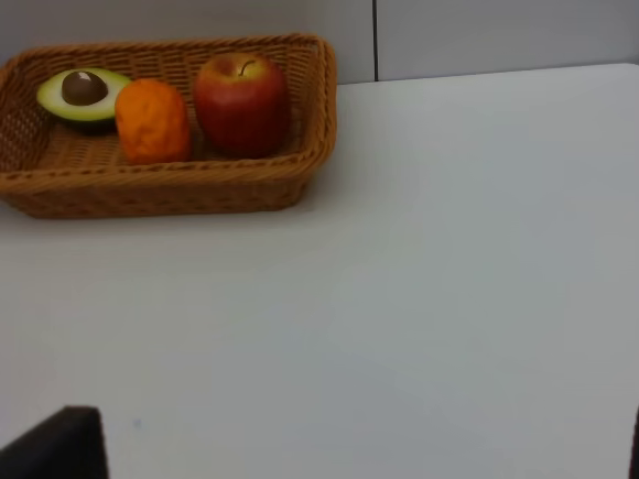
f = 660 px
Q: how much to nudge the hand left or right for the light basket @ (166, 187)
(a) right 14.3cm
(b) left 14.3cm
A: (b) left 14.3cm
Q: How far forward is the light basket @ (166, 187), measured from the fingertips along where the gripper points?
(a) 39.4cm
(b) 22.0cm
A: (a) 39.4cm
